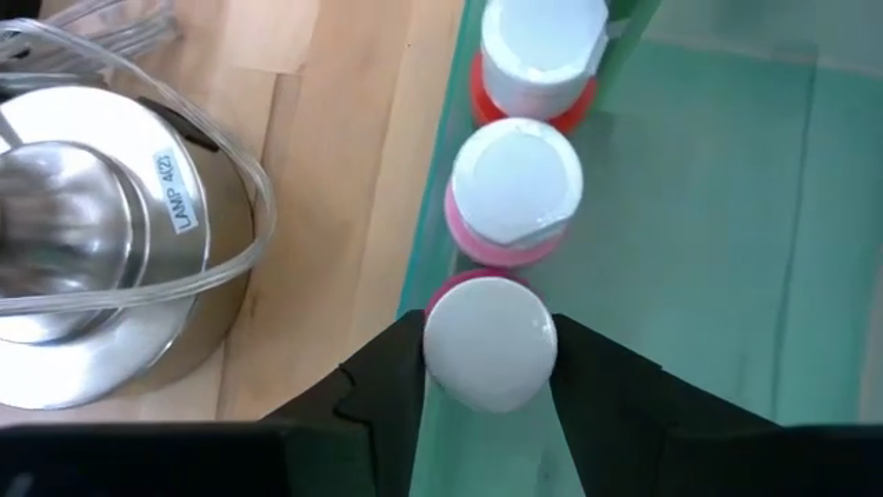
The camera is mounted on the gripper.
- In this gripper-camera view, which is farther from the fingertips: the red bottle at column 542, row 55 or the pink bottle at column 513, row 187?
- The red bottle.
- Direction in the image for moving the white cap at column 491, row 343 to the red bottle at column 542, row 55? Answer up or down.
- Up.
